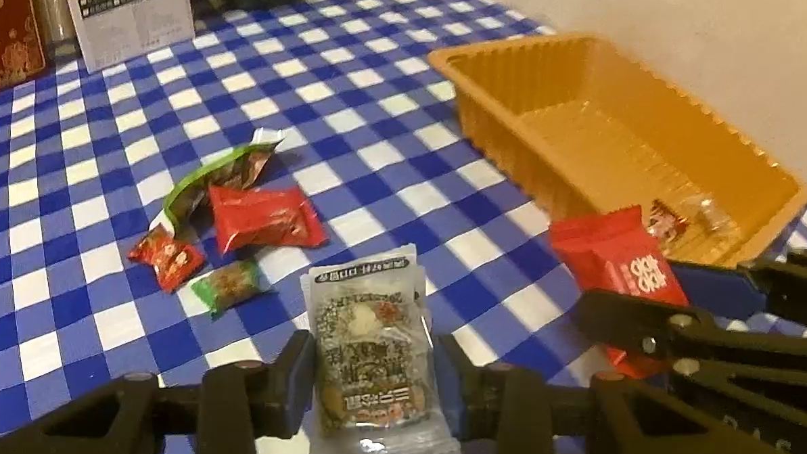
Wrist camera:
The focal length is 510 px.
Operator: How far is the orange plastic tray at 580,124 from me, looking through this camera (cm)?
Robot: about 43.3cm
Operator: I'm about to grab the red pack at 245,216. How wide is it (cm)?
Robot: about 3.5cm
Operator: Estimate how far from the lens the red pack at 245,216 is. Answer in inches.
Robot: about 11.7in
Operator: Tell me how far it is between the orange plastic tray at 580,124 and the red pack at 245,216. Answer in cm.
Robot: about 31.2cm
